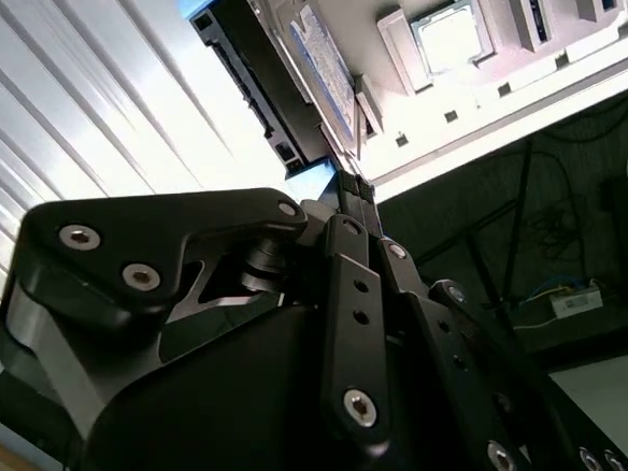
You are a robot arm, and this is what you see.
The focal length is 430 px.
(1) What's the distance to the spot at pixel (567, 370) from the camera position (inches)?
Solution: It's 65.2 inches away.
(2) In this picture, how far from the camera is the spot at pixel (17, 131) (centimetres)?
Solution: The spot at pixel (17, 131) sits about 34.2 centimetres away.
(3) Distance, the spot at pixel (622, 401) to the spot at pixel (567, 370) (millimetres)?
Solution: Best guess: 207 millimetres.
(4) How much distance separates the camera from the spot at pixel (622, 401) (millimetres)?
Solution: 1475 millimetres.
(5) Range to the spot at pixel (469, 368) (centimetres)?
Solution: That's 8.6 centimetres.
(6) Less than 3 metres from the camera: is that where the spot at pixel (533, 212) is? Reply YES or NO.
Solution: YES
